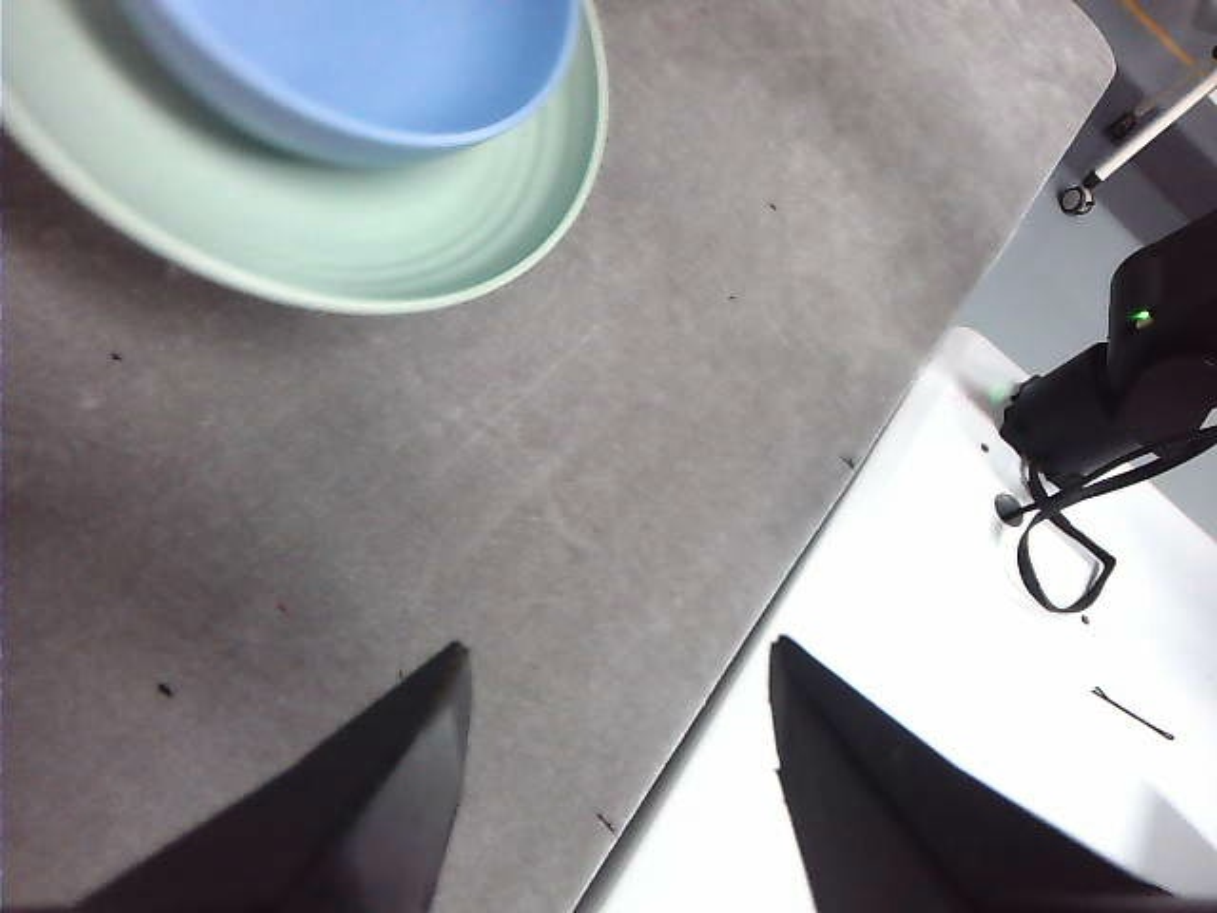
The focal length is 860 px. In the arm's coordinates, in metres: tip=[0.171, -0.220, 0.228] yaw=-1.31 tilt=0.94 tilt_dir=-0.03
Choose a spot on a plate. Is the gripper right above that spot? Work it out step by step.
Plate: pixel (307, 229)
Where the gripper would land: (405, 837)
Gap right in the image ~ -0.067 m
Gap up in the image ~ 0.190 m
Image right, in the arm's axes = (cos(yaw), sin(yaw)) = (cos(-1.31), sin(-1.31)) = (0.258, -0.966)
Image up, in the arm's axes = (-sin(yaw), cos(yaw)) = (0.966, 0.258)
Move = gap right * image right + gap up * image up = -0.067 * (0.258, -0.966) + 0.190 * (0.966, 0.258) = (0.166, 0.114) m
Target = tip + move = (0.171, -0.220) + (0.166, 0.114) = (0.337, -0.106) m
Length of the move = sqrt(0.166**2 + 0.114**2) = 0.201 m
Lined up (within 0.02 m)? 0.201 >= 0.02, so no
